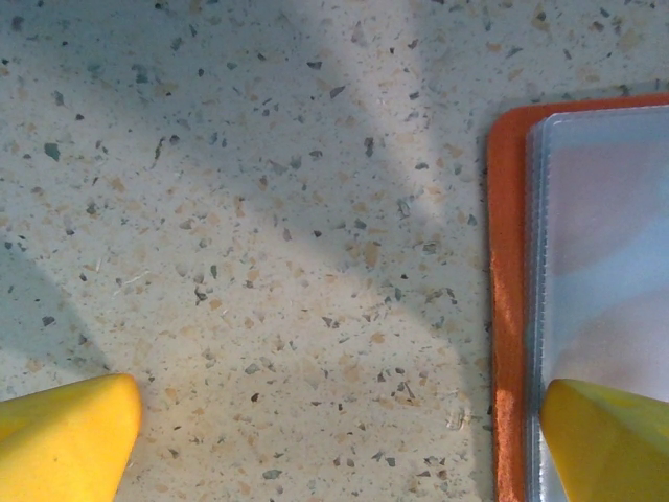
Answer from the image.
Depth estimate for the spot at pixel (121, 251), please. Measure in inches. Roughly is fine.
4 inches.

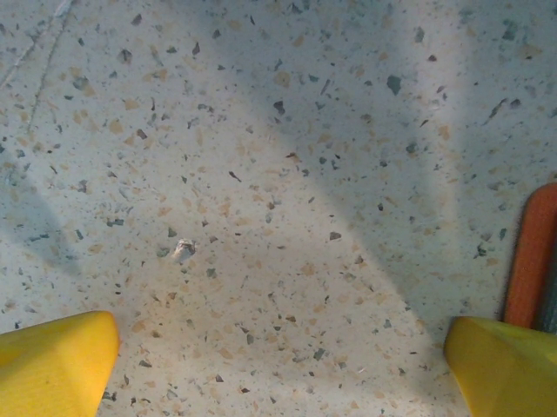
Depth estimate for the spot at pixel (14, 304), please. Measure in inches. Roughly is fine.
4 inches.

